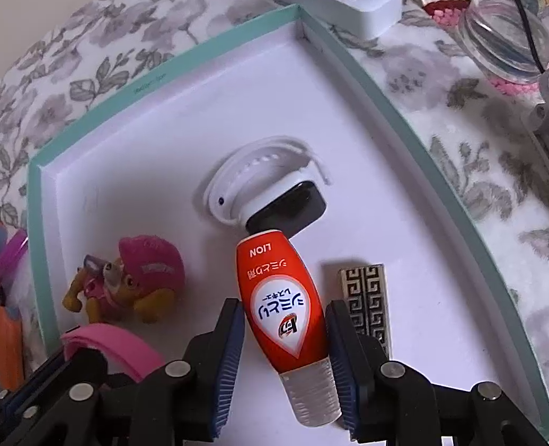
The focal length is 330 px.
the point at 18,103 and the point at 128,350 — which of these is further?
the point at 18,103

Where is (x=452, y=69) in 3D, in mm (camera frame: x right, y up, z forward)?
(122, 106, 182)

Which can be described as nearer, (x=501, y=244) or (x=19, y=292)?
(x=501, y=244)

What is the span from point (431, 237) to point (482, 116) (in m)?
0.092

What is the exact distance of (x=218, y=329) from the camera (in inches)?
3.90

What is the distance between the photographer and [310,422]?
0.110 meters

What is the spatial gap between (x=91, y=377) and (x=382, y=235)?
0.514 ft

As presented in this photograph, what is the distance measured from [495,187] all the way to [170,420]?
0.187 metres

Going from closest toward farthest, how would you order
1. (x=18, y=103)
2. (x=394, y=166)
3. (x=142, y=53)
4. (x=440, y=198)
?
(x=440, y=198)
(x=394, y=166)
(x=142, y=53)
(x=18, y=103)

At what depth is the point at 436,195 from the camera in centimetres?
14.5

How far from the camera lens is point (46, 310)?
0.533 ft

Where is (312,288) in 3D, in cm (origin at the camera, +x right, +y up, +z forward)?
(1.4, -2.4, 12.0)

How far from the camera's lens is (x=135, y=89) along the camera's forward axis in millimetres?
198

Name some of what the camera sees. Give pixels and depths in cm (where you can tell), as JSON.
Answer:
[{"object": "orange-red tube", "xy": [280, 304], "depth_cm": 11.2}, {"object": "watch", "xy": [264, 188]}, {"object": "tray", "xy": [370, 82], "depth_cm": 15.7}, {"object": "glass", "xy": [500, 30]}, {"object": "pup", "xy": [132, 283], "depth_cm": 14.4}, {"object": "patterned bar", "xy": [366, 304], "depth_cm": 13.6}]

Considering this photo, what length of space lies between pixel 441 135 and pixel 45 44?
48.2cm

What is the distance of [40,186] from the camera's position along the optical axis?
0.661 ft

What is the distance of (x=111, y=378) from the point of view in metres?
0.134

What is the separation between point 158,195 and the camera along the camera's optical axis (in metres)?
0.193
